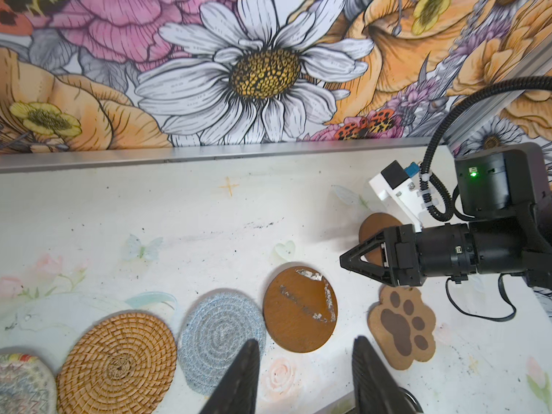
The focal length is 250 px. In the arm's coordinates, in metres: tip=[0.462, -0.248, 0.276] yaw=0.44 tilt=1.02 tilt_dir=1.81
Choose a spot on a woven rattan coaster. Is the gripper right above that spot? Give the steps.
Woven rattan coaster: at (114, 378)
Where the gripper would land: (241, 363)
Error right in the picture: about -0.130 m
Error up in the picture: about -0.012 m
Picture right, in the arm's axes = (cos(yaw), sin(yaw)) = (cos(0.44), sin(0.44)) = (0.905, 0.426)
Picture up, in the arm's axes = (-sin(yaw), cos(yaw)) = (-0.426, 0.905)
Move = error right * picture right + error up * picture up = -0.130 * (0.905, 0.426) + (-0.012) * (-0.426, 0.905) = (-0.113, -0.066) m
Target = tip + move = (0.462, -0.248) + (-0.113, -0.066) = (0.349, -0.314) m
Distance to move = sqrt((-0.113)^2 + (-0.066)^2) = 0.131 m
Lined up (within 0.02 m)? 0.131 >= 0.02, so no
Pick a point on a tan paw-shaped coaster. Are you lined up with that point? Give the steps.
Tan paw-shaped coaster: at (400, 320)
Where the gripper would land: (241, 363)
Error right in the picture: about 0.244 m
Error up in the picture: about 0.054 m
Picture right, in the arm's axes = (cos(yaw), sin(yaw)) = (cos(0.44), sin(0.44)) = (0.905, 0.426)
Picture up, in the arm's axes = (-sin(yaw), cos(yaw)) = (-0.426, 0.905)
Move = error right * picture right + error up * picture up = 0.244 * (0.905, 0.426) + 0.054 * (-0.426, 0.905) = (0.198, 0.153) m
Target = tip + move = (0.462, -0.248) + (0.198, 0.153) = (0.660, -0.095) m
Distance to move = sqrt(0.198^2 + 0.153^2) = 0.250 m
Lined up (within 0.02 m)? 0.250 >= 0.02, so no
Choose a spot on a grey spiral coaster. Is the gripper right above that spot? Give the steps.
Grey spiral coaster: at (224, 320)
Where the gripper would land: (241, 363)
Error right in the picture: about -0.026 m
Error up in the picture: about 0.045 m
Picture right, in the arm's axes = (cos(yaw), sin(yaw)) = (cos(0.44), sin(0.44)) = (0.905, 0.426)
Picture up, in the arm's axes = (-sin(yaw), cos(yaw)) = (-0.426, 0.905)
Move = error right * picture right + error up * picture up = -0.026 * (0.905, 0.426) + 0.045 * (-0.426, 0.905) = (-0.043, 0.030) m
Target = tip + move = (0.462, -0.248) + (-0.043, 0.030) = (0.419, -0.218) m
Distance to move = sqrt((-0.043)^2 + 0.030^2) = 0.052 m
Lined up (within 0.02 m)? 0.052 >= 0.02, so no
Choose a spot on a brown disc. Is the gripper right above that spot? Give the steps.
Brown disc: at (300, 308)
Where the gripper would land: (241, 363)
Error right in the picture: about 0.073 m
Error up in the picture: about 0.064 m
Picture right, in the arm's axes = (cos(yaw), sin(yaw)) = (cos(0.44), sin(0.44)) = (0.905, 0.426)
Picture up, in the arm's axes = (-sin(yaw), cos(yaw)) = (-0.426, 0.905)
Move = error right * picture right + error up * picture up = 0.073 * (0.905, 0.426) + 0.064 * (-0.426, 0.905) = (0.039, 0.089) m
Target = tip + move = (0.462, -0.248) + (0.039, 0.089) = (0.501, -0.159) m
Distance to move = sqrt(0.039^2 + 0.089^2) = 0.097 m
Lined up (within 0.02 m)? 0.097 >= 0.02, so no
